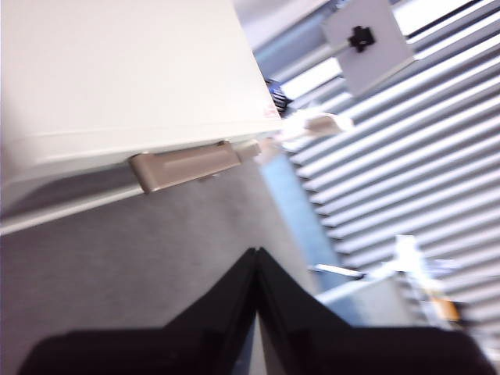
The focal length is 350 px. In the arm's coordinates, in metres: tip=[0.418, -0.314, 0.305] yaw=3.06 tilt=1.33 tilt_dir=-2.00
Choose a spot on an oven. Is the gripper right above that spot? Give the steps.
Oven: pixel (117, 71)
Where the gripper would land: (95, 337)
Gap right in the picture ≈ -0.052 m (as if seen from straight overhead; perspective puts the point's pixel right of the landing spot)
Gap up in the picture ≈ 0.151 m
Picture right, in the arm's axes = (cos(yaw), sin(yaw)) = (cos(3.06), sin(3.06)) = (-0.997, 0.082)
Picture up, in the arm's axes = (-sin(yaw), cos(yaw)) = (-0.082, -0.997)
Move = gap right * picture right + gap up * picture up = -0.052 * (-0.997, 0.082) + 0.151 * (-0.082, -0.997) = (0.039, -0.155) m
Goal = tip + move = (0.418, -0.314) + (0.039, -0.155) = (0.457, -0.469) m
Distance to move = sqrt(0.039^2 + (-0.155)^2) = 0.160 m
Lined up (within 0.02 m)? 0.160 >= 0.02, so no
